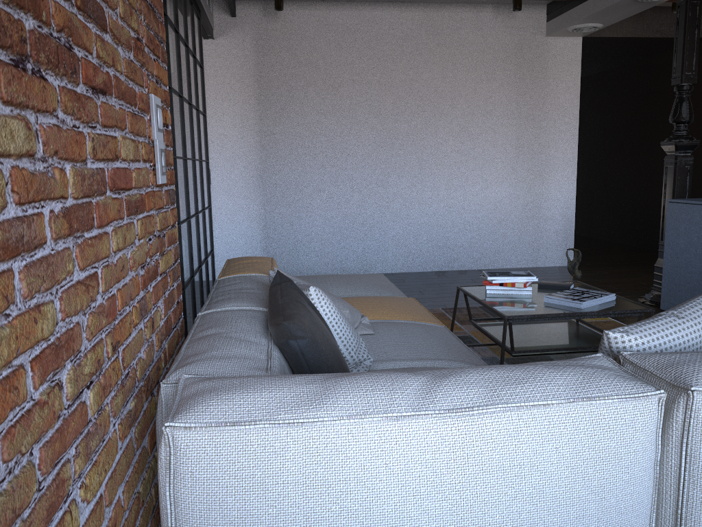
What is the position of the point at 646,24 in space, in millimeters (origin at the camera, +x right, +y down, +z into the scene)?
(3119, -2560, 6410)

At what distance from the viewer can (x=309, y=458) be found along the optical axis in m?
1.16

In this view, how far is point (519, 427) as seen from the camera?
1214mm

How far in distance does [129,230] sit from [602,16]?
5.36m

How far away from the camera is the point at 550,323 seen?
353cm

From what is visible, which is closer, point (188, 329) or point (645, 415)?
point (645, 415)

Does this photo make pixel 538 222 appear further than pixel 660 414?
Yes

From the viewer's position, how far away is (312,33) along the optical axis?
600 cm

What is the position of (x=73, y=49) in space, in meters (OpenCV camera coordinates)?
(-0.50, -0.39, 1.09)

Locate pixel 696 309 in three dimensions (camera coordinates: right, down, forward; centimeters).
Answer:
(94, 11, 165)

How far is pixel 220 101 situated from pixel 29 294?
18.0 feet

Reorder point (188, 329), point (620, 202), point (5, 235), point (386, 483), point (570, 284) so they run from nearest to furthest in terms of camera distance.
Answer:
1. point (5, 235)
2. point (386, 483)
3. point (570, 284)
4. point (188, 329)
5. point (620, 202)

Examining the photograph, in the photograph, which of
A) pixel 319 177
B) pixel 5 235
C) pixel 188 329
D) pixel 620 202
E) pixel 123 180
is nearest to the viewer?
pixel 5 235

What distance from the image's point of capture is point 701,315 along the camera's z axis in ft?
5.37

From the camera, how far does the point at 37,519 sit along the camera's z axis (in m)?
0.84

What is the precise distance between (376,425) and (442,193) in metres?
5.42

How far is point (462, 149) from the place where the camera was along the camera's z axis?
637 centimetres

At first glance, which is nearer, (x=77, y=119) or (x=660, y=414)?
(x=77, y=119)

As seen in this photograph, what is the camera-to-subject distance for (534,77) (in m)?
6.35

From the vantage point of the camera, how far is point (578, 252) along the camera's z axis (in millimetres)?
3527

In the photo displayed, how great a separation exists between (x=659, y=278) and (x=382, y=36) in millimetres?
3452

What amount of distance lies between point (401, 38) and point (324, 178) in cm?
160

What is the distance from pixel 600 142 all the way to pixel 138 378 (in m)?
8.74
